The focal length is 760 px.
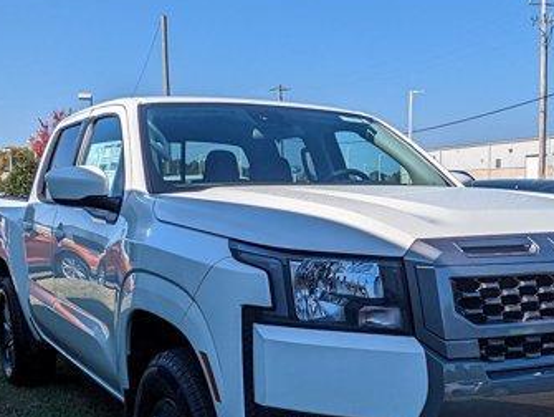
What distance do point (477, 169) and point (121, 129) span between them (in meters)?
67.9

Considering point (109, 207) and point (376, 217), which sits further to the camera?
point (109, 207)

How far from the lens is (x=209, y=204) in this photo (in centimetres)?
268

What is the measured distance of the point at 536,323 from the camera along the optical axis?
2127 millimetres

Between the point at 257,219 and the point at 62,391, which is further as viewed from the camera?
the point at 62,391

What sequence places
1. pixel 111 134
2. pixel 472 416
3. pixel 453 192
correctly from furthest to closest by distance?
1. pixel 111 134
2. pixel 453 192
3. pixel 472 416

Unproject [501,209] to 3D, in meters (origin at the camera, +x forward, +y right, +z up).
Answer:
(2.62, 0.78, 0.00)

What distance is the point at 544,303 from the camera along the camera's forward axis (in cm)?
217

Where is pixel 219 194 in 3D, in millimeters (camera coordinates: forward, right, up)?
(2937, -219, 51)

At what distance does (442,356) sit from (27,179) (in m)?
32.6

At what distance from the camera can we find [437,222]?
7.50 feet

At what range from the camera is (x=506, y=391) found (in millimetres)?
2012

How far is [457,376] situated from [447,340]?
100mm

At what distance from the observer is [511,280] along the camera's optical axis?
2.13 metres

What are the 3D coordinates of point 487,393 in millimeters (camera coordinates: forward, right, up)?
(1992, 566, -497)

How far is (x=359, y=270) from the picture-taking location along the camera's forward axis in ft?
6.94

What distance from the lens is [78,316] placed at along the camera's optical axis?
3800 millimetres

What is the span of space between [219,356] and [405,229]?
0.67 meters

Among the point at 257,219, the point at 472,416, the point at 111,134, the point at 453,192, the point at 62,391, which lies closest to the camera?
the point at 472,416

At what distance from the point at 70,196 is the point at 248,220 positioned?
1.10 m

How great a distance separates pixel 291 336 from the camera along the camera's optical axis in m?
2.08

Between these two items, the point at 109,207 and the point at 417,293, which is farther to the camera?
the point at 109,207

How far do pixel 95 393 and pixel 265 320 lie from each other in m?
3.48
